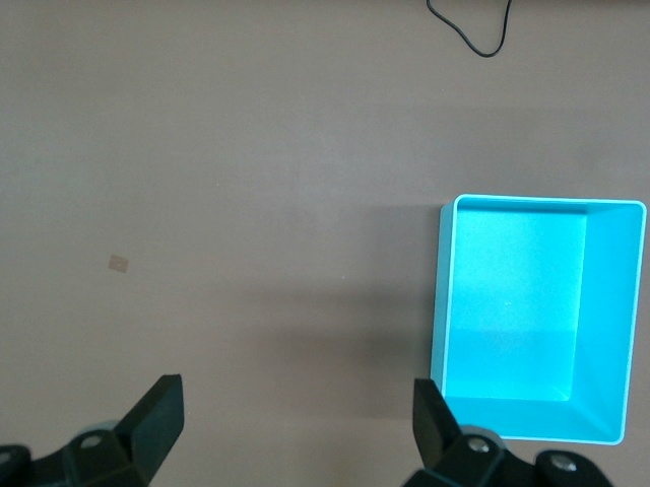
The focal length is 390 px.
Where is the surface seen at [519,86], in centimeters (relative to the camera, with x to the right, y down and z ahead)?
(28.4, -23.5, 57.7)

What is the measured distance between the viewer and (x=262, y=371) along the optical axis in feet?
2.031

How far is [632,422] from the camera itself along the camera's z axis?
607 millimetres

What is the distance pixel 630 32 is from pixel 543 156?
0.211m

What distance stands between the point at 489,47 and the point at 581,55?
136 millimetres

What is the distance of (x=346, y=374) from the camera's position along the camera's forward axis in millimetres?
616

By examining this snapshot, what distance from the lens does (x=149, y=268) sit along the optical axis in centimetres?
61.2

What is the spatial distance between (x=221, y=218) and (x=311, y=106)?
217mm

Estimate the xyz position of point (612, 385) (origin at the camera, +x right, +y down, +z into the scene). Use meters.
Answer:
(0.384, 0.189, 0.524)

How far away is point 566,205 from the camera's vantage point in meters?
0.540

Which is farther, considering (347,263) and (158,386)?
(347,263)

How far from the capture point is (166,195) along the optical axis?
603 millimetres

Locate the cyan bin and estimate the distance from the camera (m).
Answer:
[533, 316], 0.600 m

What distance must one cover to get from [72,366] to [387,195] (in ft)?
1.872

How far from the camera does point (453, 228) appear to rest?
1.644 ft

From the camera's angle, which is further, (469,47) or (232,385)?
(232,385)

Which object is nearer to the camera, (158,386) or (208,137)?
(158,386)

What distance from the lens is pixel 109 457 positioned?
102mm
